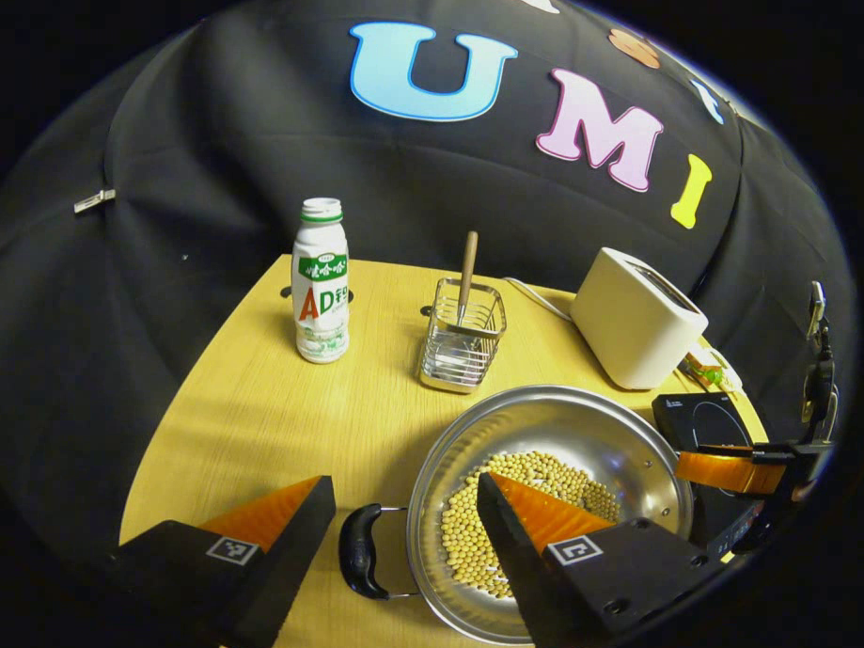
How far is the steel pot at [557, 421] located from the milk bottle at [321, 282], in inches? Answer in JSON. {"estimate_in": 10.9}
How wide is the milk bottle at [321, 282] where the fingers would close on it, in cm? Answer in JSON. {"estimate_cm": 5.6}
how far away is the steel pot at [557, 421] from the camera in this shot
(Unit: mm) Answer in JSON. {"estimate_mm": 264}
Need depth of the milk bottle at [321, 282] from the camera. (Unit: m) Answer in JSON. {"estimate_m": 0.267}
